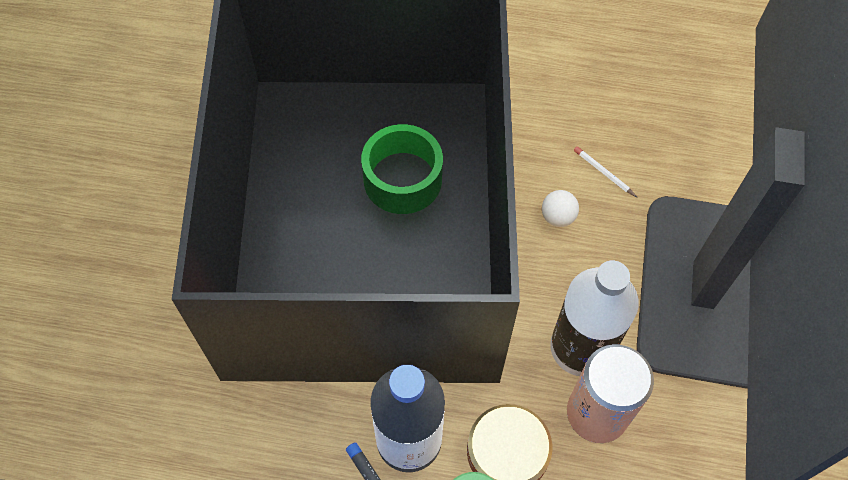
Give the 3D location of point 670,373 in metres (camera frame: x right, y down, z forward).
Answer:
(0.264, 0.143, 0.988)

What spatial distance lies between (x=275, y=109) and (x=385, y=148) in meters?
0.156

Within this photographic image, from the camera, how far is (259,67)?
1140mm

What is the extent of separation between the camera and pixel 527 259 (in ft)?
3.470

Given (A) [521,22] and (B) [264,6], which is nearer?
(B) [264,6]

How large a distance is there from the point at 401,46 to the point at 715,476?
1.955 feet

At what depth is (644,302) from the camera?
3.357 feet

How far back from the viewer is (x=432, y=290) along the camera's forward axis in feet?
3.399

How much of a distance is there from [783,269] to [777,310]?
36 mm

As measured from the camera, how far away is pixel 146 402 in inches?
38.53

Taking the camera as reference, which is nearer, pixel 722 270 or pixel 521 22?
pixel 722 270

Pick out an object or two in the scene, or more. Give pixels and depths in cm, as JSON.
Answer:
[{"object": "bottle", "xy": [408, 418], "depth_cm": 81.5}]

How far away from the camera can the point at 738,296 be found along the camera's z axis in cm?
102.7

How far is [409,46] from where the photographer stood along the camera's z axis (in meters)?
1.102

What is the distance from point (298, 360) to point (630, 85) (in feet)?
1.826

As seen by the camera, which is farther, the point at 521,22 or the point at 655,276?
the point at 521,22

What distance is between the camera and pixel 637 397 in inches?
33.76

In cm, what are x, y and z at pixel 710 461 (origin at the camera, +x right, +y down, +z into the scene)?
(29.6, 22.9, 95.3)
